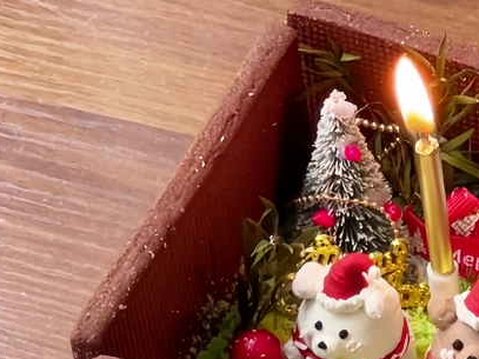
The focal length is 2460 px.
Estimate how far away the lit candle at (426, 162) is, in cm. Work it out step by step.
Opposite edges: (405, 56), (449, 274)
Actual size ≈ 5.7 cm
Size in pixels = √((449 − 405)² + (274 − 56)²) = 222 px
Depth = focal length × actual size / size in pixels = 2460 × 5.7 / 222 = 63.2 cm
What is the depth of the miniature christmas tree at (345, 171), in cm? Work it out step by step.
Opposite edges: (339, 90), (347, 252)
Actual size ≈ 4.4 cm
Size in pixels = √((347 − 339)² + (252 − 90)²) = 162 px
Depth = focal length × actual size / size in pixels = 2460 × 4.4 / 162 = 66.8 cm
